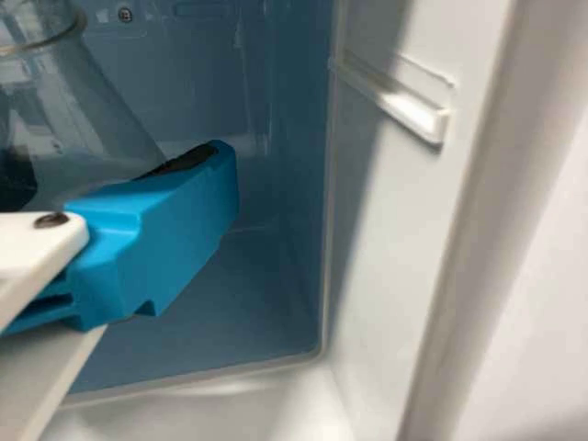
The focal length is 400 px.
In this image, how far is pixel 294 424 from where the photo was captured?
0.163 metres

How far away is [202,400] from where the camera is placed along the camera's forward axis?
0.561 ft

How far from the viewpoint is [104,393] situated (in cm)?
17.2

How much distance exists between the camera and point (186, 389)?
0.572ft

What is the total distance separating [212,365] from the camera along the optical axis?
0.598 ft

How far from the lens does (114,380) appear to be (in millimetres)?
177

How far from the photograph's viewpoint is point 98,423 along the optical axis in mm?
163

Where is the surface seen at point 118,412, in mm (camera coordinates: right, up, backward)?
(-72, -80, -166)

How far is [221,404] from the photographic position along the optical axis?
0.557ft

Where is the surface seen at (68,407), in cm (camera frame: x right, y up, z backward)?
(-9.4, -7.8, -16.7)

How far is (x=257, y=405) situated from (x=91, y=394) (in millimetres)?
71

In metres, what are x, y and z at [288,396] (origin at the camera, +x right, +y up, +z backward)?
(-0.003, -0.076, -0.172)

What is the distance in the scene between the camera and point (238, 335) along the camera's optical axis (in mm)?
193
